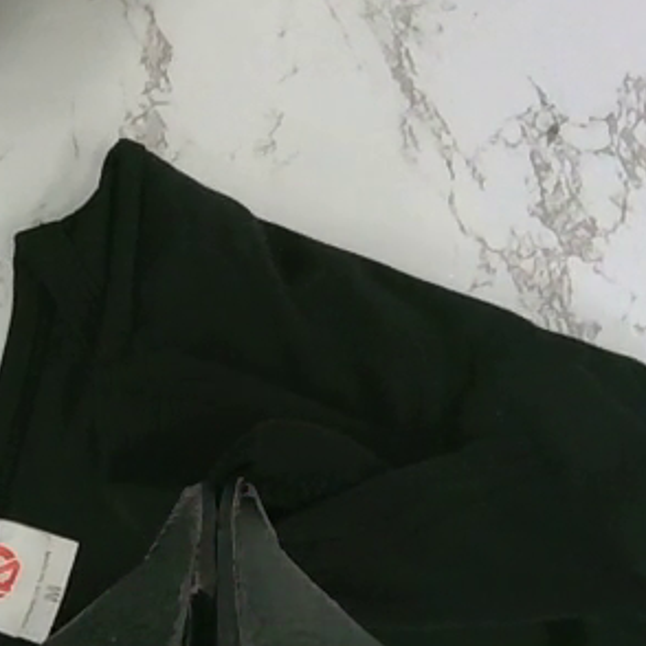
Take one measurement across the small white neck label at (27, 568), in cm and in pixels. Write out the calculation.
Physical size ≈ 3.0 cm
Opposite edges: (7, 632), (39, 530)
Size in pixels = √((39 - 7)² + (632 - 530)²) = 107 px
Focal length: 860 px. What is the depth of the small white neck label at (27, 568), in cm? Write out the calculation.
Depth = focal length × physical size / size in pixels = 860 × 3.0 / 107 = 24.1 cm
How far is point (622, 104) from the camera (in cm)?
34.6
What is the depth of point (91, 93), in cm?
29.2
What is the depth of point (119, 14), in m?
0.30
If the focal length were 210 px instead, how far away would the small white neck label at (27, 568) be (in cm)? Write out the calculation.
Depth = focal length × physical size / size in pixels = 210 × 3.0 / 107 = 5.9 cm
